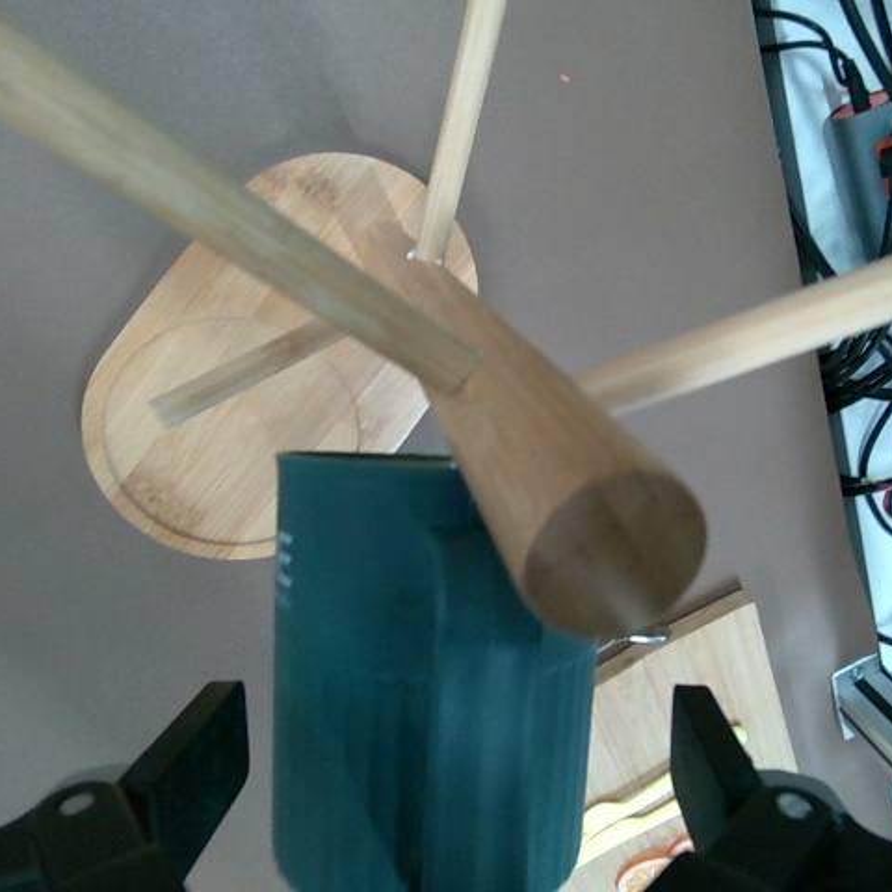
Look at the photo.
- Do we move right or left to line up with the wooden mug tree at x=517, y=437?
- Right
- distance from camera to the wooden mug tree at x=517, y=437?
- 9.6 centimeters
